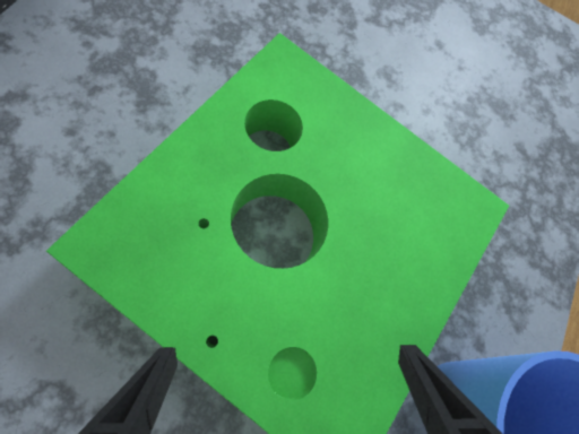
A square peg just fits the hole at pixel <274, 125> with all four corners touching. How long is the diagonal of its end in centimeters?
approximately 4 cm
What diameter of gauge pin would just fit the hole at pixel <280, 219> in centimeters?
approximately 5 cm
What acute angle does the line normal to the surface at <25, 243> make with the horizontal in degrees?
approximately 90°
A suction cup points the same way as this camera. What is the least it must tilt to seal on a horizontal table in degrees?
approximately 20°
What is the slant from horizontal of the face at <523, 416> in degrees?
approximately 82°
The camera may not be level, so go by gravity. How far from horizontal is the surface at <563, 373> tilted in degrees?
approximately 82°
